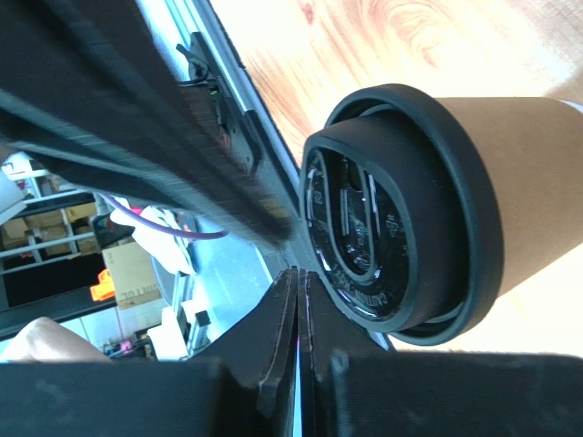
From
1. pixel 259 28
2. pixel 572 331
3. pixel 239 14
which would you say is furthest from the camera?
pixel 239 14

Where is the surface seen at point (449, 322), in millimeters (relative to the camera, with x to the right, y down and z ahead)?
(48, 31, 134)

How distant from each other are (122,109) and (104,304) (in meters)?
4.34

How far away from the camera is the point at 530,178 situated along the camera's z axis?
12.9 cm

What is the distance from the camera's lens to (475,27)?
21.0 centimetres

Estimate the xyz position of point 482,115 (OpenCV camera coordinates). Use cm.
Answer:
(5.7, -3.1, 13.3)

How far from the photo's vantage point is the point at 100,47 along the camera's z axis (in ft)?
0.33

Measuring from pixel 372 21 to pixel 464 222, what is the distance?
19.6 cm

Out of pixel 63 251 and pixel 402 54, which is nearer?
pixel 402 54

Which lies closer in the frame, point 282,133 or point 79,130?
point 79,130

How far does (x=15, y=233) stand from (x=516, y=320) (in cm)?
495.6

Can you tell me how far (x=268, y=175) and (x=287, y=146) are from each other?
0.162 ft

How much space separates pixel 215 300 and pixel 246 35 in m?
0.48

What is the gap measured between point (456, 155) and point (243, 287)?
53.0cm

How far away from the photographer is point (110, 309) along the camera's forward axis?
4.05 m

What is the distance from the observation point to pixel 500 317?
0.24m

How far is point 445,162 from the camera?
4.65 inches

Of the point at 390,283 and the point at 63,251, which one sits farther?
the point at 63,251

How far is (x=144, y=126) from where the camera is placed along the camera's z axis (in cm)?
10.6

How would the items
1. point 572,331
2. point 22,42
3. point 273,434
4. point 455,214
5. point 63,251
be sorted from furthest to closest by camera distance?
point 63,251 > point 572,331 > point 455,214 > point 22,42 > point 273,434

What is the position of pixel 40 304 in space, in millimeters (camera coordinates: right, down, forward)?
(-2300, 795, 4123)

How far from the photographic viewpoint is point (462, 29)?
21.7cm

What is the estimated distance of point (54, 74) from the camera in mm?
94
